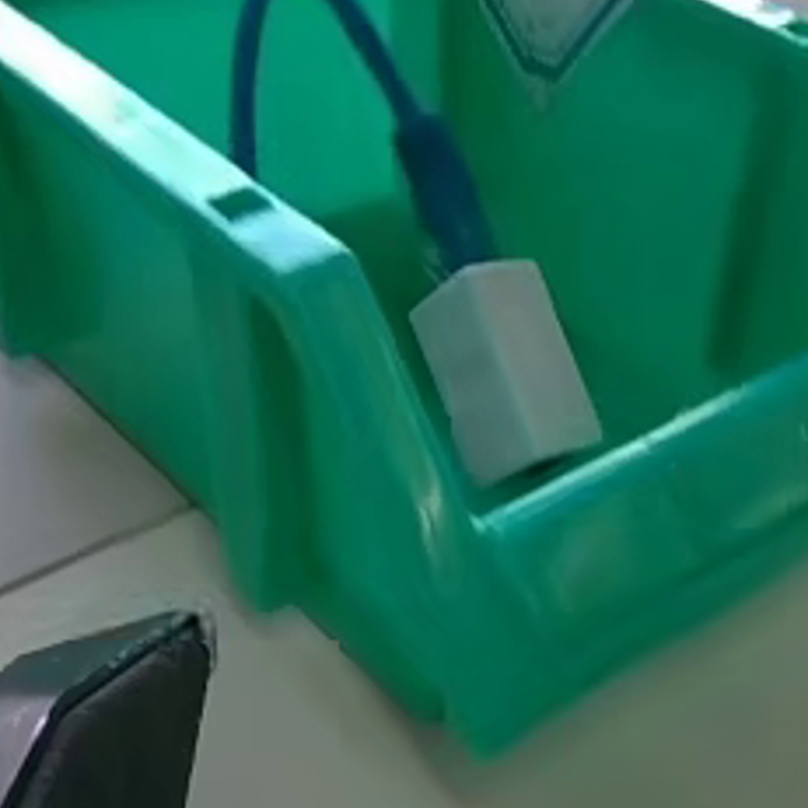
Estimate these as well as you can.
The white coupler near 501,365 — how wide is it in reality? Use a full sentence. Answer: In reality, the white coupler near 501,365 is 1.0 in wide.
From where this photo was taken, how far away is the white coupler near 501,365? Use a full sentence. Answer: The image puts the white coupler near 501,365 at a depth of 9.7 in.
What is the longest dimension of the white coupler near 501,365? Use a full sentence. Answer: In the real world, the longest dimension of the white coupler near 501,365 is about 1.5 in.
